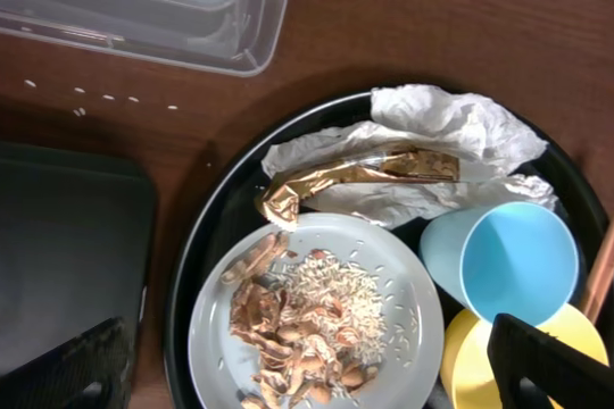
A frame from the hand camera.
[request] If the gripper stays where it is, which is closer to its fingertips, the grey plate @ (415, 283) or the flat black tray @ (41, 261)?
[reply] the grey plate
[request] To bring the gold-brown wrapper @ (346, 176) to the blue bowl @ (517, 261), should the robot move it toward the left or the right side of the image?
[reply] right
[request] Down or up: in the picture, where is the flat black tray @ (41, 261) compared with the gold-brown wrapper @ (346, 176)?
[reply] down
[request] Which way does the gold-brown wrapper @ (346, 176) have to go in the picture to reach the blue bowl @ (517, 261)? Up or down?
[reply] down
[request] Versus the crumpled white napkin @ (448, 119), is the gold-brown wrapper @ (346, 176) further right or further left in the image?
[reply] left
[request] Picture-wise, does getting the crumpled white napkin @ (448, 119) to the blue bowl @ (517, 261) require moving it down or up?
[reply] down
